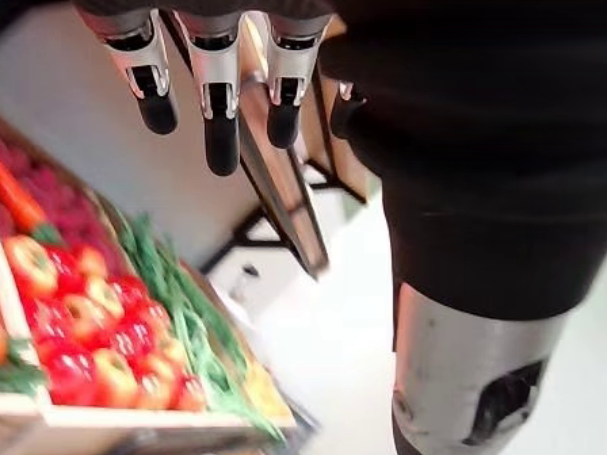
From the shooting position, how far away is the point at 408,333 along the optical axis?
0.296 ft

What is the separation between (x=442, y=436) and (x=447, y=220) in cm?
5.7

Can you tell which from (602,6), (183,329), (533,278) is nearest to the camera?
(602,6)

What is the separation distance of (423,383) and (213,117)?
14.0 centimetres

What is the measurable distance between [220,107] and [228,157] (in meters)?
0.035

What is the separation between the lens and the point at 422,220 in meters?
0.074

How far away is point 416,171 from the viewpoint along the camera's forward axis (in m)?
0.068

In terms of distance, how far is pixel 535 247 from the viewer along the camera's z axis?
6.8 centimetres

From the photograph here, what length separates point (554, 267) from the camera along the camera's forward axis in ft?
0.230

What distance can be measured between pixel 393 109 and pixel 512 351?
50mm

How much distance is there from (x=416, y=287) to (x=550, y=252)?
23 mm

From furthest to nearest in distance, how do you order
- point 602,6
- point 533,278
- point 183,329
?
1. point 183,329
2. point 533,278
3. point 602,6

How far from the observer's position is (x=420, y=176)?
0.068 meters

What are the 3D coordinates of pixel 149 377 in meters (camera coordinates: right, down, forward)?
(-0.203, 0.198, 0.519)

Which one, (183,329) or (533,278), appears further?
(183,329)

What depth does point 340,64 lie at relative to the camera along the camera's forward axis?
0.068m

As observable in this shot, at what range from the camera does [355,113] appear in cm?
8.0

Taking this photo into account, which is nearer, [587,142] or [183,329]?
[587,142]

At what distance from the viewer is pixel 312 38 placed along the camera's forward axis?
14.4 centimetres

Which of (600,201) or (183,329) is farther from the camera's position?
(183,329)

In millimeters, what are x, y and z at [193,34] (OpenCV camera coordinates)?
(-37, -65, 138)

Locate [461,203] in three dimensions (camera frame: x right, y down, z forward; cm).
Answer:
(2.4, -0.4, 6.7)

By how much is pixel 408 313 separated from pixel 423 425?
0.105ft
